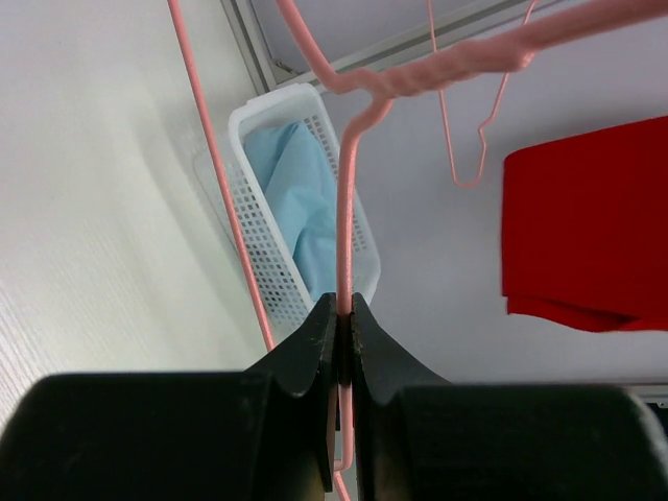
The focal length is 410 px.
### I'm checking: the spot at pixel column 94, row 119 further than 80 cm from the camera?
No

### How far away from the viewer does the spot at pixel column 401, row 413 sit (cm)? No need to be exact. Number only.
3

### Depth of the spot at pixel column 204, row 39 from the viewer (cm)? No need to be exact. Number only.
58

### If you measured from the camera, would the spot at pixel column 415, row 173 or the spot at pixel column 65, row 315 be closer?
spot at pixel column 65, row 315

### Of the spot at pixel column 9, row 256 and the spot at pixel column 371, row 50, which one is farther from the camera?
spot at pixel column 371, row 50

